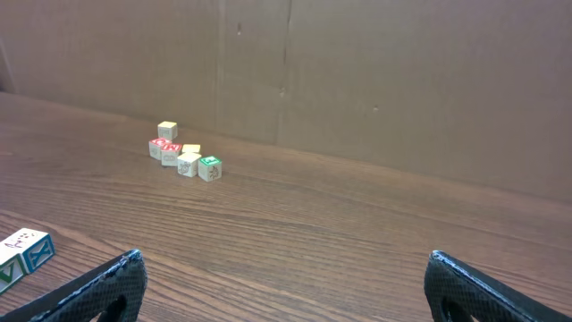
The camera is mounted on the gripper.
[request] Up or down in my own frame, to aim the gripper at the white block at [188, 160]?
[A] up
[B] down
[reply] B
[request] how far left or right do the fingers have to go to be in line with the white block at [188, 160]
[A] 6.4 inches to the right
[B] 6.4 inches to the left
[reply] B
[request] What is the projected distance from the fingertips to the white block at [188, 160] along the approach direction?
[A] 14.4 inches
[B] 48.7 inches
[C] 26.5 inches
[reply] A
